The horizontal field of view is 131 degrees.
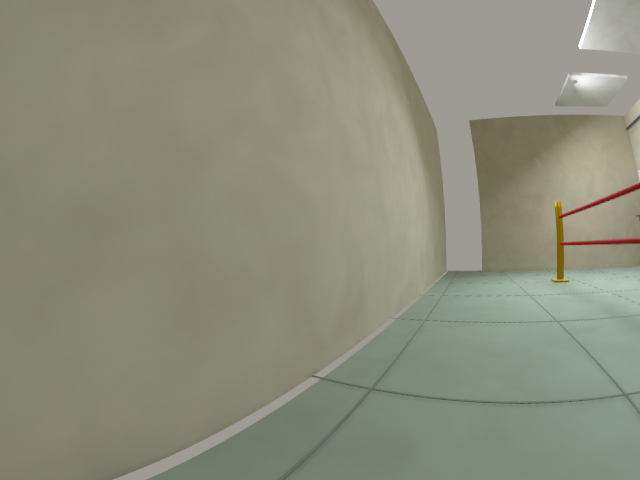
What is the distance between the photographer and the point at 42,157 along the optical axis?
29.0 cm

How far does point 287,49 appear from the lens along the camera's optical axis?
0.893 metres

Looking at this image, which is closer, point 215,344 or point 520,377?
point 215,344

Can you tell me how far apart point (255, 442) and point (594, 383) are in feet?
3.575

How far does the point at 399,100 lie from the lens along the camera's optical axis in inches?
94.97

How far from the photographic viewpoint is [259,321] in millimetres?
757

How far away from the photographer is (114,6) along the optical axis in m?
0.339

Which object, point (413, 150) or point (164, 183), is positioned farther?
point (413, 150)

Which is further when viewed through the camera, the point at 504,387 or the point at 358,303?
the point at 358,303

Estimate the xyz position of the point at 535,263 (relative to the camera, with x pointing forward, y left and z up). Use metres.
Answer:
(4.066, -3.948, -0.431)

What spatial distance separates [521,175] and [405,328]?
4.550 metres

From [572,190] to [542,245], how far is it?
1243 millimetres

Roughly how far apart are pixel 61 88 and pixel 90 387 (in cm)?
54.8

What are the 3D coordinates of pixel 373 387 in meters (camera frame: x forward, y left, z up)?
(0.858, -0.183, -0.505)

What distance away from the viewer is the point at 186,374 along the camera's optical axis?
53.5 cm

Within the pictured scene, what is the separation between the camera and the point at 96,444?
0.313 metres

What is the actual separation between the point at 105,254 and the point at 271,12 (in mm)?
992

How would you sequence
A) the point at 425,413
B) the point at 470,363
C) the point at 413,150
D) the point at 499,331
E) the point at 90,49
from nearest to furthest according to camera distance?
the point at 90,49 → the point at 425,413 → the point at 470,363 → the point at 499,331 → the point at 413,150

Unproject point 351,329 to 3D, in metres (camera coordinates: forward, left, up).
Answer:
(1.276, -0.149, -0.424)

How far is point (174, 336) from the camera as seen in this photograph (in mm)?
523

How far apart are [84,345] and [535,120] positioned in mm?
6400

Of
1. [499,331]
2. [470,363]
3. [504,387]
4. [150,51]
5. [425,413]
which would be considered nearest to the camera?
[150,51]

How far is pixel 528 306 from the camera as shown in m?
1.718
